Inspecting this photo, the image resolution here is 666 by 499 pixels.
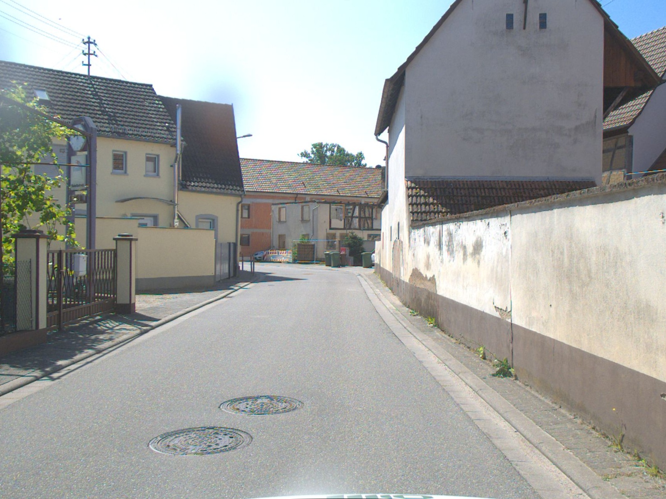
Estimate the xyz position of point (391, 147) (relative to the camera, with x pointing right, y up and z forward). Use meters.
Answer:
(2.04, 3.38, 23.29)

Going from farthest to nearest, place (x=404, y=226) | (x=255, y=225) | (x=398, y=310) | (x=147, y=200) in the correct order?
(x=255, y=225) → (x=147, y=200) → (x=404, y=226) → (x=398, y=310)

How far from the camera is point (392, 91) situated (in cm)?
1832

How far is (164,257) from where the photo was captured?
23.9 meters

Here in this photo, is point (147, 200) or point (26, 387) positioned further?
point (147, 200)

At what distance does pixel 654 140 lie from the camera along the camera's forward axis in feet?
92.1

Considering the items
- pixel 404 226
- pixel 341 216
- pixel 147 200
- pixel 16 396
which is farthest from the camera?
pixel 341 216

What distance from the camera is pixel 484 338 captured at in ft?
30.5

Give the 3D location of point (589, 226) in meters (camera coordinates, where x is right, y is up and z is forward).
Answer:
(2.18, 0.19, 5.68)

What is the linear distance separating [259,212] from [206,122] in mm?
35453

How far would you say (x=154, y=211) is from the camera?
30.3 m

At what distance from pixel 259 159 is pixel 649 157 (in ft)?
169

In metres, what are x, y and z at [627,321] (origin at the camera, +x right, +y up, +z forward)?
(2.19, -0.51, 4.96)

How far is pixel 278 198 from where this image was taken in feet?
235

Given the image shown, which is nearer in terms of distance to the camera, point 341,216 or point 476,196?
point 476,196

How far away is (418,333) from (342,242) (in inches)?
1657

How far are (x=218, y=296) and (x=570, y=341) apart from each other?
54.0 ft

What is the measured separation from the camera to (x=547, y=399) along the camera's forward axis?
6.59m

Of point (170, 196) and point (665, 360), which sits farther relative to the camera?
point (170, 196)

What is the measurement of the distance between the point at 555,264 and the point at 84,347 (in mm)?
7585

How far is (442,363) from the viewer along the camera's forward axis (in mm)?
9055

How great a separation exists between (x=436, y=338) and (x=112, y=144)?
21.9 metres

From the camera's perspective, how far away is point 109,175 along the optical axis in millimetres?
29022
